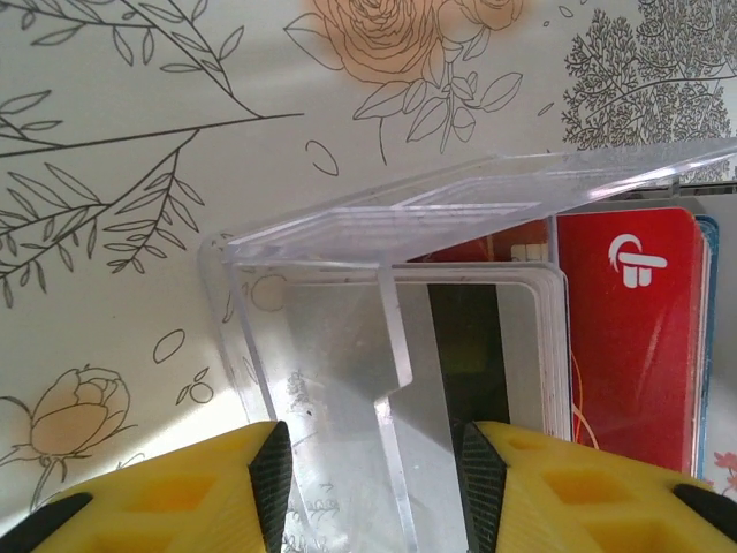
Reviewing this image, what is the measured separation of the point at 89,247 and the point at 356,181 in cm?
6.2

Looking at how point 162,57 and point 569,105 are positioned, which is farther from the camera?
point 569,105

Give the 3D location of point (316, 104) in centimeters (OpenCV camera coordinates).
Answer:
(-1.3, -4.1, 10.6)

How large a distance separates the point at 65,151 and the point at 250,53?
1.64 inches

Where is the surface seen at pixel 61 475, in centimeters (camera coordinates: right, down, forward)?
(-6.3, 4.0, 9.0)

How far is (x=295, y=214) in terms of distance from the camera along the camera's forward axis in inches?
4.24

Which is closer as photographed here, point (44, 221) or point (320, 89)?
point (44, 221)

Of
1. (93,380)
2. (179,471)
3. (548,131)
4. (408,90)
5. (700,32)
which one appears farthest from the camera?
(700,32)

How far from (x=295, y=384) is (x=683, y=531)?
79mm

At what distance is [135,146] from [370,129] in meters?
0.055

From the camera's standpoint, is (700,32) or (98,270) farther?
(700,32)

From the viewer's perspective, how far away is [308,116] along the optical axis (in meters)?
0.105

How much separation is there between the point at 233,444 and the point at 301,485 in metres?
0.051

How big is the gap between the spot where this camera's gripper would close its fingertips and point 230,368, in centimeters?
3.9

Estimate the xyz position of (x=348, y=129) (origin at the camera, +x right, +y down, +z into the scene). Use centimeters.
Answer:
(-0.6, -3.7, 11.2)

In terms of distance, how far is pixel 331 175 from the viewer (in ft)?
0.365

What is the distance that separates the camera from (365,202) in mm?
118

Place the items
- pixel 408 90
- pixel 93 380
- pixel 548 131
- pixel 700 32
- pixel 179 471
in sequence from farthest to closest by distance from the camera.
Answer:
pixel 700 32
pixel 548 131
pixel 408 90
pixel 93 380
pixel 179 471

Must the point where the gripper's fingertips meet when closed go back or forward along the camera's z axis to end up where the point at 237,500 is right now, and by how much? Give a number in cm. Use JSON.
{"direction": "back", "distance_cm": 3.2}

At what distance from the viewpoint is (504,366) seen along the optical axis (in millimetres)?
84

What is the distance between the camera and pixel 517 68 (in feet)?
0.460

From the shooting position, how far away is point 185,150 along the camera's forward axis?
9.2 cm

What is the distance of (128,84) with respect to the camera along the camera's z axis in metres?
0.085

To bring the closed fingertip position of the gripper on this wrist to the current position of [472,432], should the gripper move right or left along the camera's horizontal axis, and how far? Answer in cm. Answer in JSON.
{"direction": "right", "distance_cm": 1.8}

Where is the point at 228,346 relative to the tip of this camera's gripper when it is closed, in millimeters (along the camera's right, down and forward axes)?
(-35, -18, 11)

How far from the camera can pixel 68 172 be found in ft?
0.268
